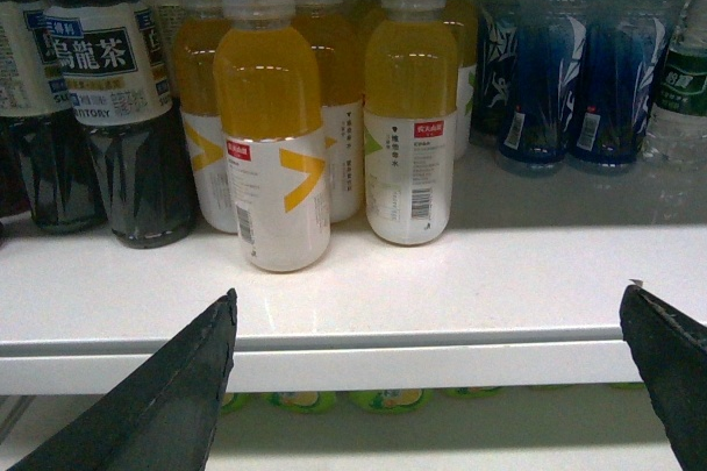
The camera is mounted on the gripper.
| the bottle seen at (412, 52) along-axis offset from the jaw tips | 0.224 metres. |
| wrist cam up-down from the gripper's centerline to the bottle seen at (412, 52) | Up: 0.003 metres. |
